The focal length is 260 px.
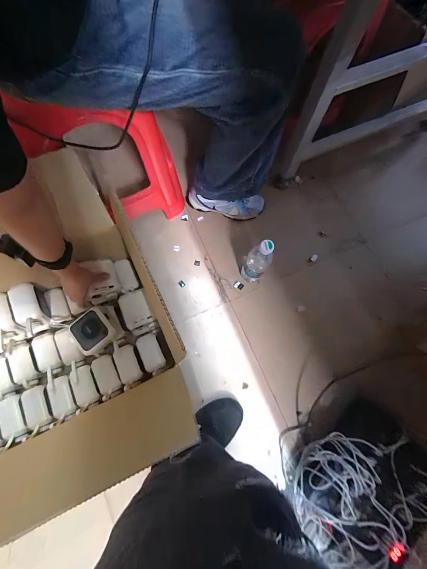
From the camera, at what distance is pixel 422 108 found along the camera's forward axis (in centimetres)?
90.7

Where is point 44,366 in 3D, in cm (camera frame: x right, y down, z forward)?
(-42.5, 20.7, 64.8)

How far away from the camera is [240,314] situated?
0.785 m

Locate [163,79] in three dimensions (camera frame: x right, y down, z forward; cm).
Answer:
(-7.2, -29.6, 37.2)

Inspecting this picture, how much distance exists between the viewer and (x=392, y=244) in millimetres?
1158

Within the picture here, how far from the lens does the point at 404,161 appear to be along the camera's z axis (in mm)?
1157

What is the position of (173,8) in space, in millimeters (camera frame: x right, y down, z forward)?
(-51, -355, 332)

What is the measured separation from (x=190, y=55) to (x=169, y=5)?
5.5 centimetres

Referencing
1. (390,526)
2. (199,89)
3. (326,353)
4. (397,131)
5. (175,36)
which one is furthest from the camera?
(397,131)

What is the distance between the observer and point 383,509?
0.571 meters

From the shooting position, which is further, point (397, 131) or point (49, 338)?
point (397, 131)

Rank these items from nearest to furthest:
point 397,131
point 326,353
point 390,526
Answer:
point 390,526 → point 326,353 → point 397,131

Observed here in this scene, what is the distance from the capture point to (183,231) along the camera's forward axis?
0.855 meters

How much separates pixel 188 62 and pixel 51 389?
720mm

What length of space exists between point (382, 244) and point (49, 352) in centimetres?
137.3

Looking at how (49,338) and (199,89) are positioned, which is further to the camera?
(49,338)

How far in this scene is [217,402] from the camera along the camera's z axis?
716mm

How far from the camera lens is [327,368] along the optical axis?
2.726ft

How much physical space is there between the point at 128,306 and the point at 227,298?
294 millimetres

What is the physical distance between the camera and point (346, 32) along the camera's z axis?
1.620ft

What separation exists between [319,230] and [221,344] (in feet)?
1.815

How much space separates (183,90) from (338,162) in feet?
2.725
